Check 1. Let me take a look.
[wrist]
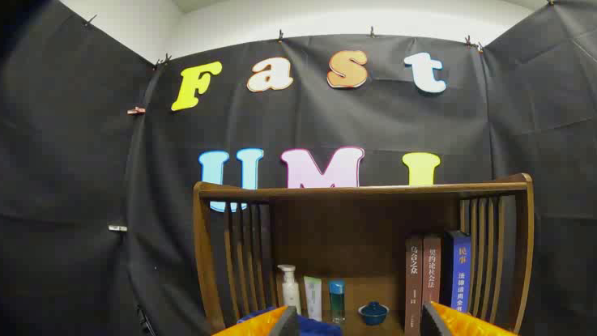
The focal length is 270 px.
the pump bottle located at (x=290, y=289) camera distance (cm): 58.6
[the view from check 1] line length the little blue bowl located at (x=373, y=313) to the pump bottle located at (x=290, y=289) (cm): 21.2
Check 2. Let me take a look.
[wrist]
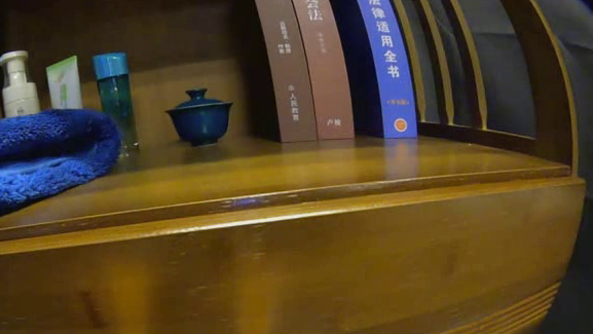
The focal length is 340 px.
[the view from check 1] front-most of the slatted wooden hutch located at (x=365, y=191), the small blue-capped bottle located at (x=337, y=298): slatted wooden hutch
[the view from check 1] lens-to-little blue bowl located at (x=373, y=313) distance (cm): 51.0
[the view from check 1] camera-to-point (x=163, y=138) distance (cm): 123.6
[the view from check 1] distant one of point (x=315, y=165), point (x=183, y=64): point (x=183, y=64)
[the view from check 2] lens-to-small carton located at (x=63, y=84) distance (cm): 30.5
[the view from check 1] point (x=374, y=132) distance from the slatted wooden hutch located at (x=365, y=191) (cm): 75.7
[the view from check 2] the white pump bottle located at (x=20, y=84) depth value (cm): 28.2
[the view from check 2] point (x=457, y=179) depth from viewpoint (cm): 14.1
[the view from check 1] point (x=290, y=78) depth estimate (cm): 121.2
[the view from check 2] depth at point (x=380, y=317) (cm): 11.9
